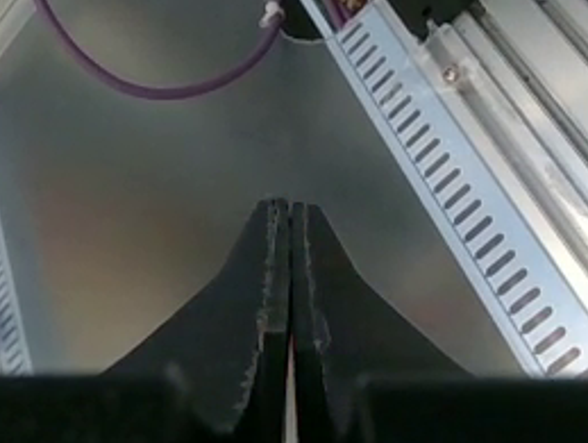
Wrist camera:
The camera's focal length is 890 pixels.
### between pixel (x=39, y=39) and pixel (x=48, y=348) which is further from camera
Pixel (x=39, y=39)

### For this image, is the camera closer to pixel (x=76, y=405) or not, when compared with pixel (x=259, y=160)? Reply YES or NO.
YES

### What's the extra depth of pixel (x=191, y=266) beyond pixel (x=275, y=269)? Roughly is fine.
~47 cm

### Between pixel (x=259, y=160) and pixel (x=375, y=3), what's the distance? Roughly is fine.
~12 cm

